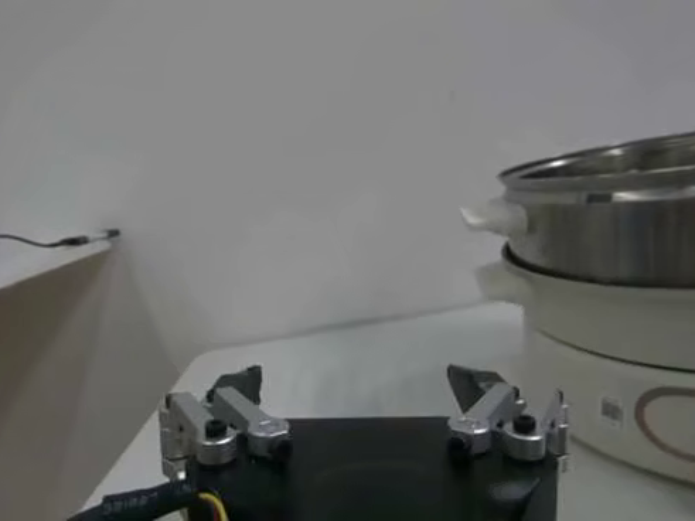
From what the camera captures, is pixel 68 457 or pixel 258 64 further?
pixel 68 457

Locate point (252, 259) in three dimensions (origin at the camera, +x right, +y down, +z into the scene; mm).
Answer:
(-147, -1, 717)

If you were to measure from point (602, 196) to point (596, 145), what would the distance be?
44.7 centimetres

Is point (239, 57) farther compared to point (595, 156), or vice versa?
point (239, 57)

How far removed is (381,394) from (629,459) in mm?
245

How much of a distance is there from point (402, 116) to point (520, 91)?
0.168 meters

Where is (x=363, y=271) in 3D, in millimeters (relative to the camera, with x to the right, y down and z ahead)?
(23, 16, 721)

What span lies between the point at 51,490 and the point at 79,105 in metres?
0.669

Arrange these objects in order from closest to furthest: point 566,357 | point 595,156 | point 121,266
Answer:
point 566,357, point 595,156, point 121,266

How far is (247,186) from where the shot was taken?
0.693 m

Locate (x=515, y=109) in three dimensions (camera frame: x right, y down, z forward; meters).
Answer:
(0.239, -0.214, 0.668)

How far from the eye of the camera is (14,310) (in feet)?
2.403

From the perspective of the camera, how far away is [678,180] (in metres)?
0.269

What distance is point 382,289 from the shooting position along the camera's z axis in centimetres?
72.7

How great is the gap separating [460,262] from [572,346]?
0.368 metres

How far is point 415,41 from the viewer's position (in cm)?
65.0

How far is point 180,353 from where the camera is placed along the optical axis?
0.750 m

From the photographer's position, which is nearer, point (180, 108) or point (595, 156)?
point (595, 156)

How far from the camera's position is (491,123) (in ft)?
2.208

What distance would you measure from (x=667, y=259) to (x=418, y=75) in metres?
0.466

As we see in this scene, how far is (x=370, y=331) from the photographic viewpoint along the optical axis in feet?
2.298

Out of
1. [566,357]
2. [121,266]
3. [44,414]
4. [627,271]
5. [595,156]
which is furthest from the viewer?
[44,414]

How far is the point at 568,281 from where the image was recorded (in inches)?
13.03
